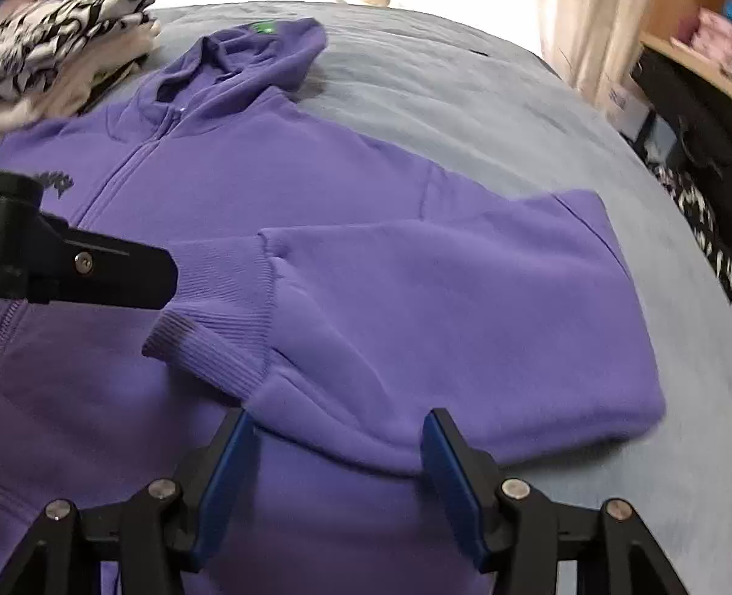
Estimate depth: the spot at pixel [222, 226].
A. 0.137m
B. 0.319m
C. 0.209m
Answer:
C. 0.209m
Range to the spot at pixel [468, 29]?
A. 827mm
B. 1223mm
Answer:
A. 827mm
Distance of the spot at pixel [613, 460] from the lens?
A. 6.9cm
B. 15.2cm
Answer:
B. 15.2cm
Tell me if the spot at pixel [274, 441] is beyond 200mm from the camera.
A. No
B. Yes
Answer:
A. No
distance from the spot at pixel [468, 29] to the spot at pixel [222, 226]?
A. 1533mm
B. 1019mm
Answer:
B. 1019mm
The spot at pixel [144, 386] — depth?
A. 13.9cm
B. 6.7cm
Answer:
A. 13.9cm
